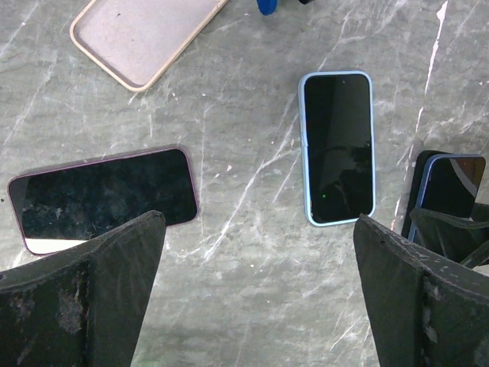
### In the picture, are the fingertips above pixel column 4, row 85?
No.

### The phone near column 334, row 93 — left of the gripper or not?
No.

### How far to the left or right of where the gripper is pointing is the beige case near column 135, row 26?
112 millimeters to the left.

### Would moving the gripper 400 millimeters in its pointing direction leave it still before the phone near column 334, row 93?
No.

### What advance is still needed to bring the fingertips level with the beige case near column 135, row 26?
Approximately 203 millimeters.

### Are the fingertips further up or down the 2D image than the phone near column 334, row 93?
Down.

